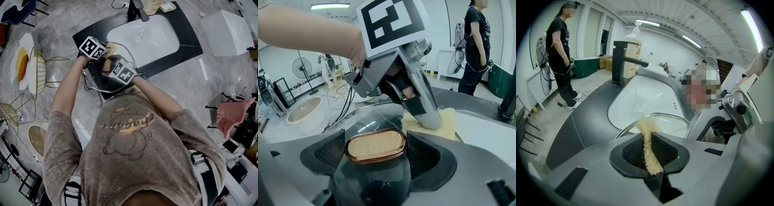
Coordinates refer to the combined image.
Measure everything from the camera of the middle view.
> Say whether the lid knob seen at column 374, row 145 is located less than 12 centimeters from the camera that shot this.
Yes
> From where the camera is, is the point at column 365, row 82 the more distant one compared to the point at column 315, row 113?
No
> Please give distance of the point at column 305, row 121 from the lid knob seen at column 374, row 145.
About 136.4 centimeters
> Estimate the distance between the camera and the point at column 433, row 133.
About 14.0 centimeters
